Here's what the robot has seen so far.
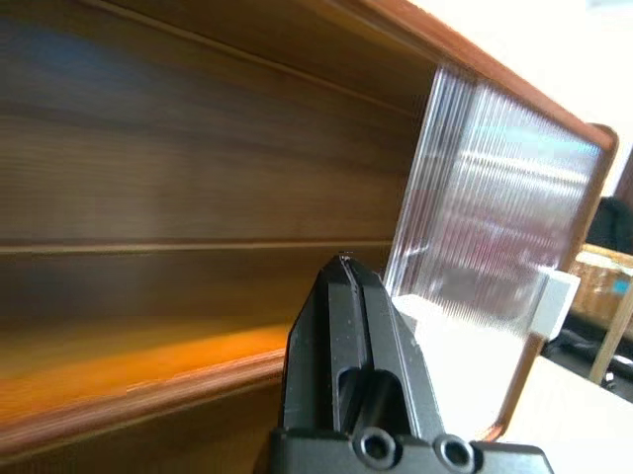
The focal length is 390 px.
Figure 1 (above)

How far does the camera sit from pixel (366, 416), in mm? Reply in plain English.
Close to 72 mm.

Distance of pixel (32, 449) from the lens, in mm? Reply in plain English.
Depth: 118 mm.

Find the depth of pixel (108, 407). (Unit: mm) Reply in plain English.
Pixel (108, 407) sits about 125 mm away.

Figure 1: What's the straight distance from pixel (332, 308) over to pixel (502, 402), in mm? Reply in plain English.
Looks like 311 mm.

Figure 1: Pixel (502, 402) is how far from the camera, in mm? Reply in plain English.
I'd estimate 321 mm.

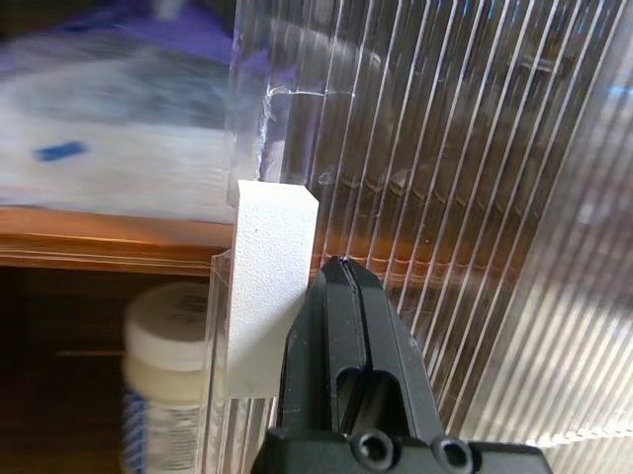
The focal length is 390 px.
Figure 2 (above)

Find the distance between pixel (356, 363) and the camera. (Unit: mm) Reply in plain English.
Maybe 67 mm.

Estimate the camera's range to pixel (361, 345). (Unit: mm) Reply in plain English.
It's 70 mm away.

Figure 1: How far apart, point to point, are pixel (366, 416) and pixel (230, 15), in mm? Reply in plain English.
Best guess: 216 mm.

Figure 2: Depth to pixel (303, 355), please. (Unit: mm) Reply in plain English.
Somewhere near 70 mm.

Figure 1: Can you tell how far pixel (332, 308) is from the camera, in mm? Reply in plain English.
Roughly 80 mm from the viewpoint.

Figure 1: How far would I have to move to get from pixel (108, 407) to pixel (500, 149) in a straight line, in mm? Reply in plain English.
About 196 mm apart.

